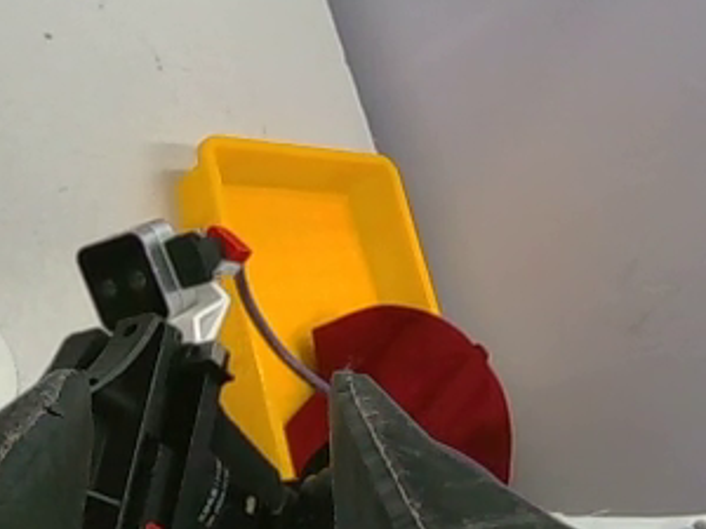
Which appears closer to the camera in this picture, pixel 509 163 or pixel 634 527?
pixel 634 527

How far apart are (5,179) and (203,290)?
343mm

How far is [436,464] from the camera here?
0.335 feet

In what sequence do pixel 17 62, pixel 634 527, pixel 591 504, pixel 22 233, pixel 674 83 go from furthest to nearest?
pixel 591 504 → pixel 674 83 → pixel 17 62 → pixel 22 233 → pixel 634 527

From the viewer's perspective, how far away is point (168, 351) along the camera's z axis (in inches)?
13.98

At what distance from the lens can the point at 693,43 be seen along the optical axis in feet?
2.824

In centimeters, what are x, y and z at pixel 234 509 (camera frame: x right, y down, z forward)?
(-4.8, 9.8, 36.5)

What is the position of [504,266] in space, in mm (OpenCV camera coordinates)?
(156, 3, 993)

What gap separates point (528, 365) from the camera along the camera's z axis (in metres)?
0.980

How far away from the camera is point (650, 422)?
90.4 cm

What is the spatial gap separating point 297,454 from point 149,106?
1.083 feet

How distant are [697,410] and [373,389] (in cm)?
80.8

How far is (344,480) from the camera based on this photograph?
0.131 metres

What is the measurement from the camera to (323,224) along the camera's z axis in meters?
0.910

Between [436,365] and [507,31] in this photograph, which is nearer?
[436,365]

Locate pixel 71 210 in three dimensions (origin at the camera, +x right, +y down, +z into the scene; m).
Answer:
(-0.221, -0.043, 0.709)

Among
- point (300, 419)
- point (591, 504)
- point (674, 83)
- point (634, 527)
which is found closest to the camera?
point (634, 527)

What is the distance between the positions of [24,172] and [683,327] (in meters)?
0.596

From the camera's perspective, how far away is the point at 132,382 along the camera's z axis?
13.33 inches

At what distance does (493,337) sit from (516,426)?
0.317ft

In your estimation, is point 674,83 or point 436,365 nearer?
point 436,365

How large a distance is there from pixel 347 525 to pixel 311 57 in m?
0.919

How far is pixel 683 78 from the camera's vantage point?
86.6cm
